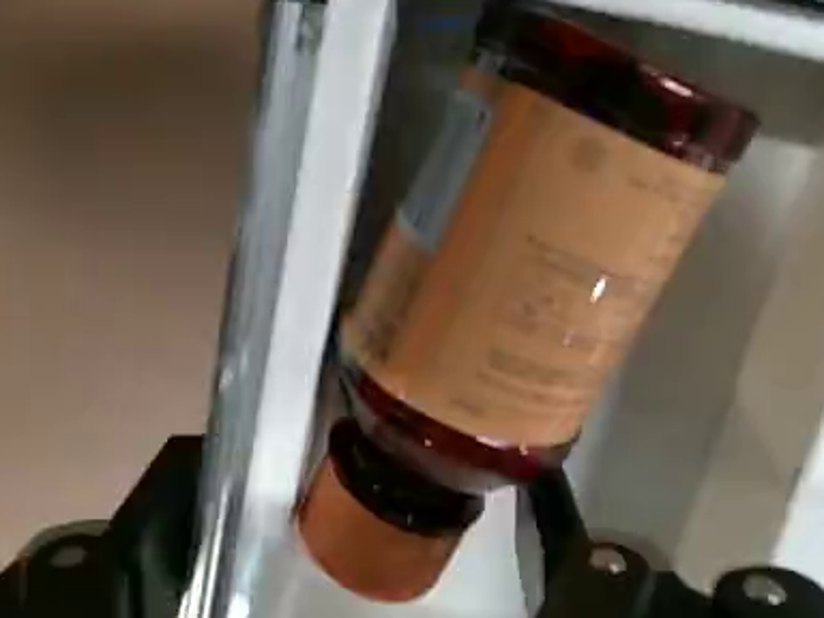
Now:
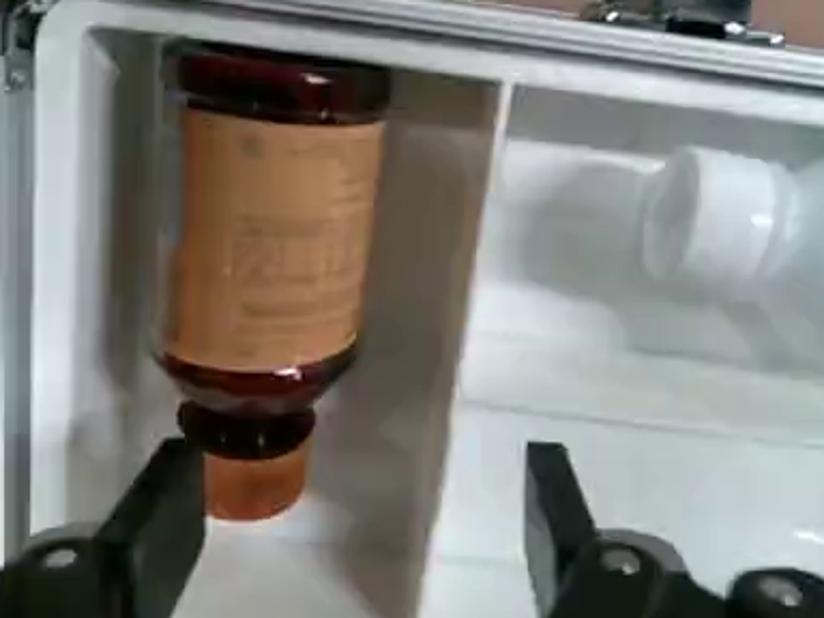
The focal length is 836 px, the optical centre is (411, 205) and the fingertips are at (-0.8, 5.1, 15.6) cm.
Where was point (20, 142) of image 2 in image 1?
[300, 115]
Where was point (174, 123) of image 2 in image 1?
[482, 95]
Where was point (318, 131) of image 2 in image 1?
[667, 164]
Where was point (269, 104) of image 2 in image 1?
[622, 109]
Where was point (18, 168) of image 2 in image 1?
[293, 147]
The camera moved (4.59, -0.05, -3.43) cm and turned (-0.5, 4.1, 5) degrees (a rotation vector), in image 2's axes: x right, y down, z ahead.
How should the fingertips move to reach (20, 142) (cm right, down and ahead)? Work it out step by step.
Same point in image 1: (300, 115)
Lens distortion: small
Corrected for the turn = (300, 115) rotated by (0.5, -4.1, -5) degrees = (230, 119)
Parallax in x = 230 - 20 = 210 px
Pixels from centre = 230 - 411 = -181 px
Depth = (focal length * move right - pixels from centre * move ahead) / parallax = (836 * 4.59 - (-181) * (-3.43)) / 210 = (3837.24 - 620.83) / 210 = 3216.41 / 210 = 15.3 cm
Right of the camera = (x - centre x) * depth / focal length = (20 - 411) * 15.3 / 836 = -7.2 cm
Down from the camera = (y - centre y) * depth / focal length = (142 - 205) * 15.3 / 836 = -1.2 cm
Offset = (right, down, depth) - fingertips = (-7.2, -1.2, 15.3) - (-0.8, 5.1, 15.6) = (-6.4, -6.3, -0.3) cm
Between the fingers? no
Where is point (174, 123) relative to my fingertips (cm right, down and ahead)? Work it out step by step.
Same point in image 1: (482, 95)
Lens distortion: small
Corrected for the turn = (482, 95) rotated by (0.5, -4.1, -5) degrees = (412, 85)
Parallax in x = 412 - 174 = 238 px
Pixels from centre = 412 - 411 = 1 px
Depth = (focal length * move right - pixels from centre * move ahead) / parallax = (836 * 4.59 - 1 * (-3.43)) / 238 = (3837.24 - (-3.43)) / 238 = 3840.67 / 238 = 16.1 cm
Right of the camera = (x - centre x) * depth / focal length = (174 - 411) * 16.1 / 836 = -4.6 cm
Down from the camera = (y - centre y) * depth / focal length = (123 - 205) * 16.1 / 836 = -1.6 cm
Offset = (right, down, depth) - fingertips = (-4.6, -1.6, 16.1) - (-0.8, 5.1, 15.6) = (-3.8, -6.7, 0.5) cm
Between the fingers? no
